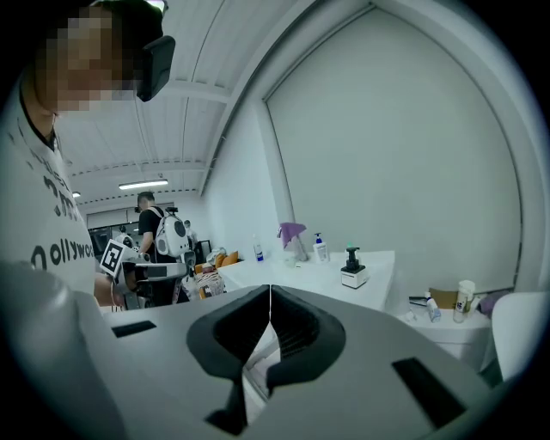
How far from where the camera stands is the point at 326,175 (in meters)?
0.867

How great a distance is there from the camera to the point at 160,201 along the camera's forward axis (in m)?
3.595

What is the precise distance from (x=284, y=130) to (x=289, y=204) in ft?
2.491

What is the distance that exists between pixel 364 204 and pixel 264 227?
2.913 feet

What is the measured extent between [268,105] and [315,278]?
71.51 inches

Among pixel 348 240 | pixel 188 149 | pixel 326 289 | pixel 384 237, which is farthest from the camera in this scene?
pixel 188 149

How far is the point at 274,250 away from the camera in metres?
1.180

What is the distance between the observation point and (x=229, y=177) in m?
1.961

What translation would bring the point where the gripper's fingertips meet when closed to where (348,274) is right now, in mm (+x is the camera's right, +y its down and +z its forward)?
(270, 129, 282)

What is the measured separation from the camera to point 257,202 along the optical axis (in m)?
1.335

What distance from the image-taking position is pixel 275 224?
112.1cm

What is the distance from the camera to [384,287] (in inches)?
12.24

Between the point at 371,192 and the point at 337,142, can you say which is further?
the point at 337,142

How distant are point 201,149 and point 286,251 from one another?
278.9 centimetres

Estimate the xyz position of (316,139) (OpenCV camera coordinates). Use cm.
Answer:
(34.8, -63.2, 87.7)

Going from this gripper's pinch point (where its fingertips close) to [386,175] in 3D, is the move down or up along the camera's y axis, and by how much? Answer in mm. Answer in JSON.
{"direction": "up", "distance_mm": 306}

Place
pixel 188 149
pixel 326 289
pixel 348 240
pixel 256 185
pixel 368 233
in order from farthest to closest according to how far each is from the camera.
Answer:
pixel 188 149
pixel 256 185
pixel 348 240
pixel 368 233
pixel 326 289

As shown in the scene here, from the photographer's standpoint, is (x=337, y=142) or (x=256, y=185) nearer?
(x=337, y=142)

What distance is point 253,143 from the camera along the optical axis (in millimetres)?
1279

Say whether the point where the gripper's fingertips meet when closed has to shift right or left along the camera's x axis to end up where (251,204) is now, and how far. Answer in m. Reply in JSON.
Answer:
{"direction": "left", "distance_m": 0.221}

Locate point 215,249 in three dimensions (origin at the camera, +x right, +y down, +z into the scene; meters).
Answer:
(-1.227, 0.618, 2.676)

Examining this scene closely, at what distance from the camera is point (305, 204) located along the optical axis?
1066mm

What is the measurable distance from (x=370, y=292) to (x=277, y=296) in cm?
41.2

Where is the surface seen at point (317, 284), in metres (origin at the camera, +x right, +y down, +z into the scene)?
(0.190, 0.259, 0.489)

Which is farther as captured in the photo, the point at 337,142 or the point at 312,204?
the point at 312,204

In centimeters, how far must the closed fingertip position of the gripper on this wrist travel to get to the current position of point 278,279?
58.2

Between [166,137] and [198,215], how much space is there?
2844 millimetres
